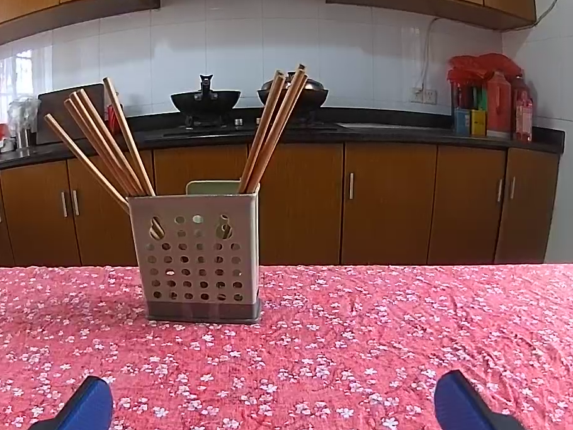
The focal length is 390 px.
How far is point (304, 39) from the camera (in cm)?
178.3
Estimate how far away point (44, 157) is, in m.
1.38
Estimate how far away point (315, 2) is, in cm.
170.6
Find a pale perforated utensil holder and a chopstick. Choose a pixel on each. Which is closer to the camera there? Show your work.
Pale perforated utensil holder: at (196, 241), depth ≈ 38.1 cm
Chopstick: at (298, 85), depth ≈ 30.7 cm
Depths: 30.7 < 38.1
Answer: chopstick
